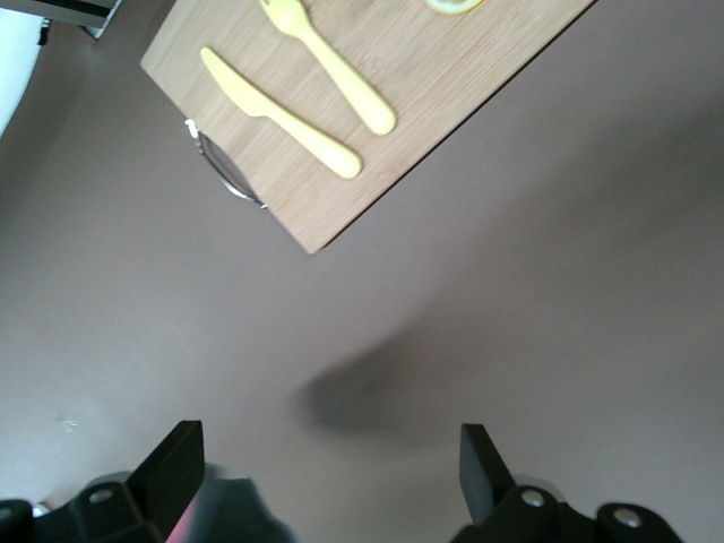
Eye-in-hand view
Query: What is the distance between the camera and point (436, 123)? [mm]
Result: 355 millimeters
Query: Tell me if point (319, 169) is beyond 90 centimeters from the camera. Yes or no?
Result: no
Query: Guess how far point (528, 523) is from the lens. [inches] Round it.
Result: 4 inches
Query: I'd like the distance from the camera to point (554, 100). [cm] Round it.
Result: 33 centimeters
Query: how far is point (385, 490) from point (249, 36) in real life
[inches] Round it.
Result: 19 inches
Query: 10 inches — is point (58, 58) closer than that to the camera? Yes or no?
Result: no
